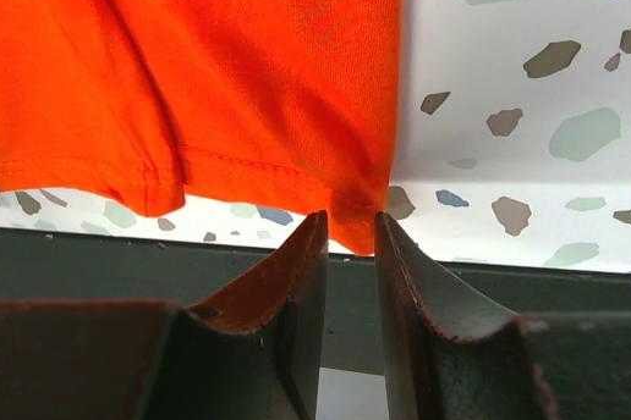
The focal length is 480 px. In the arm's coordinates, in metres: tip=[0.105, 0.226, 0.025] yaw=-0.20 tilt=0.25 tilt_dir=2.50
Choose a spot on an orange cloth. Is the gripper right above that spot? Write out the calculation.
Orange cloth: pixel (171, 31)
Spot straight below the gripper: (355, 206)
Error right in the picture ≈ -0.052 m
Error up in the picture ≈ 0.054 m
Picture right, in the arm's axes = (cos(yaw), sin(yaw)) = (cos(-0.20), sin(-0.20)) = (0.980, -0.199)
Picture up, in the arm's axes = (-sin(yaw), cos(yaw)) = (0.199, 0.980)
Move = error right × picture right + error up × picture up = -0.052 × (0.980, -0.199) + 0.054 × (0.199, 0.980) = (-0.040, 0.063) m
Target = tip + move = (0.105, 0.226) + (-0.040, 0.063) = (0.065, 0.289) m
Distance to move = √((-0.040)² + 0.063²) = 0.075 m
Lined up (within 0.02 m)? 0.075 ≥ 0.02, so no
